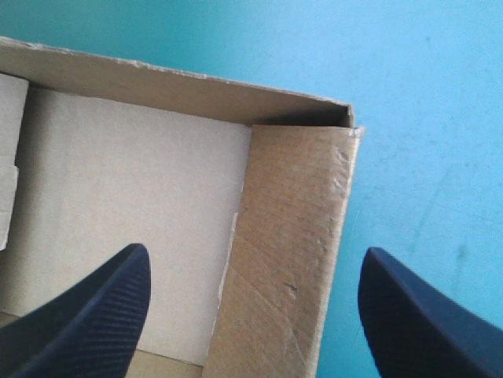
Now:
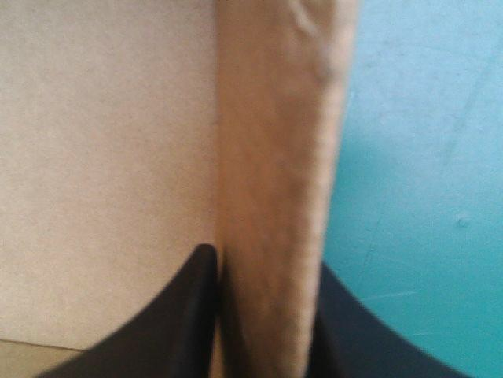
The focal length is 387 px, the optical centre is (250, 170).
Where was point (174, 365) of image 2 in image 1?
on the gripper
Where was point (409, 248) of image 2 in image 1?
hidden
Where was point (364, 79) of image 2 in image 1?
[371, 200]
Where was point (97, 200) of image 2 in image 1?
[217, 251]
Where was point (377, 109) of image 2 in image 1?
[378, 216]
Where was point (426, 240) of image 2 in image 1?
hidden
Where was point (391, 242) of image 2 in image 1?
hidden
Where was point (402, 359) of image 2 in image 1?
on the gripper
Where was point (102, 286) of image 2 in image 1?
[207, 307]
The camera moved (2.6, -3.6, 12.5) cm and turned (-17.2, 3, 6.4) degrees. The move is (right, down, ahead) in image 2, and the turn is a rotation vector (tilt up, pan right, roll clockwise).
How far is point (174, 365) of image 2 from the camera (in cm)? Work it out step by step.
In image 1: it moves with the camera, so can't triangulate
Estimated depth ≈ 6.1 cm
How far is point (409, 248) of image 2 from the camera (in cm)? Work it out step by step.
In image 1: hidden, so can't triangulate
Estimated depth ≈ 15.9 cm
